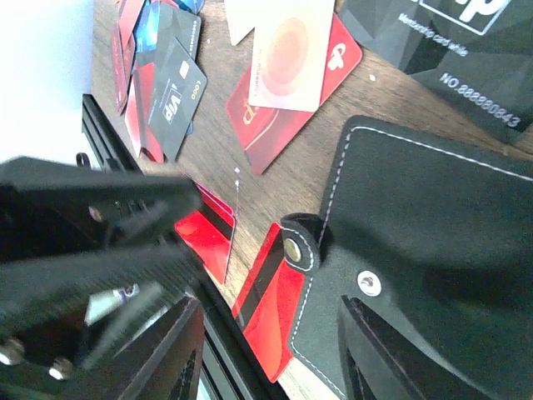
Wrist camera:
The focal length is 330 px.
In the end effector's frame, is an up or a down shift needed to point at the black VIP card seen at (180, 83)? It's up in the gripper's frame.
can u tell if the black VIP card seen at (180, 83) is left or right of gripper Pretty sure it's left.
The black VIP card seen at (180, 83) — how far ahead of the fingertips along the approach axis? Approx. 0.189 metres.
